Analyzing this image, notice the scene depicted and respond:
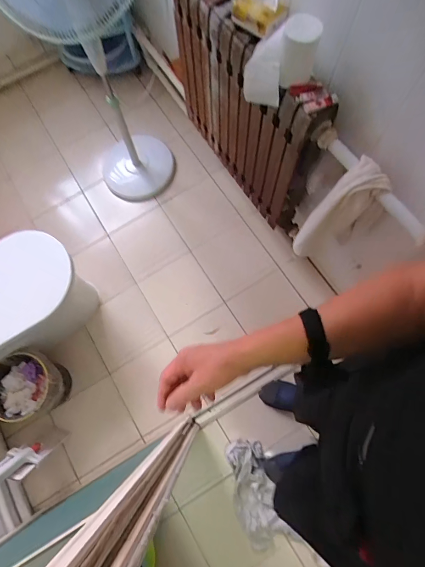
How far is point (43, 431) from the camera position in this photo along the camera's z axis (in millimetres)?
1310

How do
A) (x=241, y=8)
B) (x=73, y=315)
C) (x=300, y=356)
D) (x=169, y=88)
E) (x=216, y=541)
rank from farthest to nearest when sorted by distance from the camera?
1. (x=169, y=88)
2. (x=73, y=315)
3. (x=216, y=541)
4. (x=241, y=8)
5. (x=300, y=356)

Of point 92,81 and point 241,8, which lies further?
point 92,81

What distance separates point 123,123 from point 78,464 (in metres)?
1.48

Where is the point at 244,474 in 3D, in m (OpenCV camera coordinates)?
(0.122, 0.743, 1.267)

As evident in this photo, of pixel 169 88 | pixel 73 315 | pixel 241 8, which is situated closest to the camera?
pixel 241 8

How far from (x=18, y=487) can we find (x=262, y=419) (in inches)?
38.29

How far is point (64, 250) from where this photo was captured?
1.16 m

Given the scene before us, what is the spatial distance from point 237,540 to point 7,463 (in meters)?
0.86

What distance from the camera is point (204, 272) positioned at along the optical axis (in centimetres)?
158.7

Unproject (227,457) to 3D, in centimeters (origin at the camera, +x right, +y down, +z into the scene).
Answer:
(5.9, 68.6, 128.1)

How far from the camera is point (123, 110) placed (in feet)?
4.66

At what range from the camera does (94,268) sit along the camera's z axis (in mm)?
1578

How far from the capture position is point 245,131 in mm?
1143

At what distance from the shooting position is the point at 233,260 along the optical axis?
1.59m

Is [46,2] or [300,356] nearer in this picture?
[300,356]

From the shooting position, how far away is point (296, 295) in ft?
4.99

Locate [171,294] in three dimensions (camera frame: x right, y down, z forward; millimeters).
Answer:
(-194, 53, 1532)

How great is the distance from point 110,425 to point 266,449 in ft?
2.11

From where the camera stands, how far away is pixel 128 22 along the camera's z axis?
1.62 m

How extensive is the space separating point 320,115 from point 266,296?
0.82m

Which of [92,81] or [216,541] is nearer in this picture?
[216,541]

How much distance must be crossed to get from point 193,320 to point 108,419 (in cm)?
55.3
